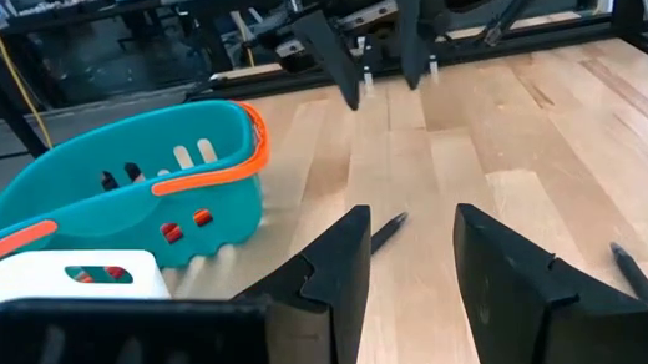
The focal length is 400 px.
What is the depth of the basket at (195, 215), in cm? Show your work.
True span ≈ 22.3 cm
Edges: (8, 185), (259, 183)
Apparent span = √((259 − 8)² + (185 − 183)²) = 251 px
Depth = focal length × true span ÷ apparent span = 400 × 22.3 ÷ 251 = 35.5 cm
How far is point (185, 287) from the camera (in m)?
0.344
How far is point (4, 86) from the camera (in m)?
2.203
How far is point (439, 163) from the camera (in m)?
0.435
